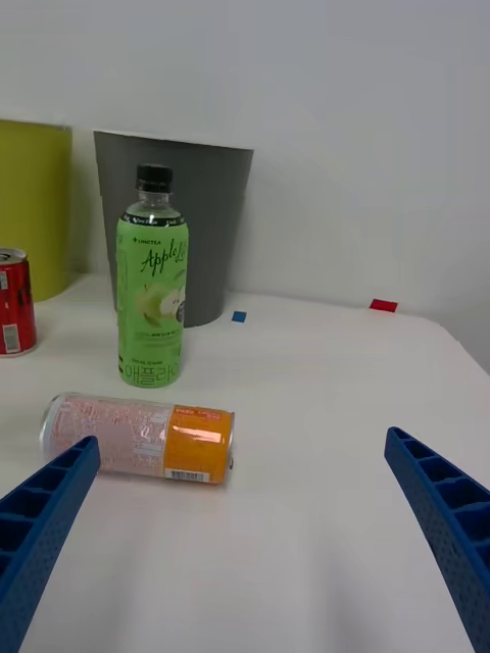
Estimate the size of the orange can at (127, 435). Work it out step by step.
Actual size ~ 13.1 cm
Edges: (42, 426), (231, 448)
Size in pixels = sqrt((231 - 42)**2 + (448 - 426)**2) = 190 px
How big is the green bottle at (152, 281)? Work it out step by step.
Actual size ~ 20.5 cm
Edges: (152, 165), (152, 387)
Size in pixels = 387 - 165 = 222 px
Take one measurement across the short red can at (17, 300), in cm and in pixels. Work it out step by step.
Actual size ~ 10.9 cm
Edges: (17, 249), (17, 354)
Size in pixels = 354 - 249 = 105 px
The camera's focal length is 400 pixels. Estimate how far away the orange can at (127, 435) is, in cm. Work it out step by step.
Distance from the camera = focal length * actual size / size in pixels = 400 * 13.1 / 190 = 27.6 cm
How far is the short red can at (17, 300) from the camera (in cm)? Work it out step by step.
Distance from the camera = focal length * actual size / size in pixels = 400 * 10.9 / 105 = 41.5 cm
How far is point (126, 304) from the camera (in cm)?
36.2
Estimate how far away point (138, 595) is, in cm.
22.0
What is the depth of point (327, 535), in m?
0.269
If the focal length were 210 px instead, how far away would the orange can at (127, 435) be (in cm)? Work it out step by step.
Distance from the camera = focal length * actual size / size in pixels = 210 * 13.1 / 190 = 14.5 cm
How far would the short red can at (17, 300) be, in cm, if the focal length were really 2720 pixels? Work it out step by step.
Distance from the camera = focal length * actual size / size in pixels = 2720 * 10.9 / 105 = 282.4 cm
